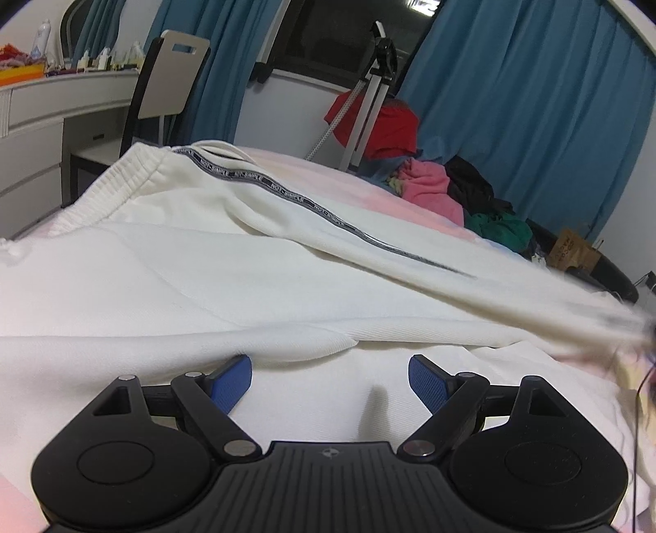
Is it the case that point (122, 74) lies farther from the camera than point (548, 206)? Return a boolean.
=> false
Compare the depth of point (235, 110) and point (428, 217). Which is farther?
=> Point (235, 110).
From the camera, how far is point (534, 207) in metres? No need to be exact.
=> Approximately 1.5 meters.
